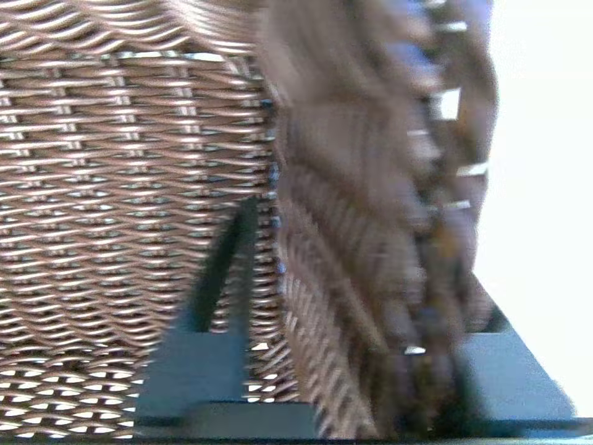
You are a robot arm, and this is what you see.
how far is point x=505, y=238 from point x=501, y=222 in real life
10 millimeters
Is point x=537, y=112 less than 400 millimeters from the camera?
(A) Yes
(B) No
(A)
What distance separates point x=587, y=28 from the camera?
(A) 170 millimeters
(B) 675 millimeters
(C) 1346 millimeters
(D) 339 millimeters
(A)
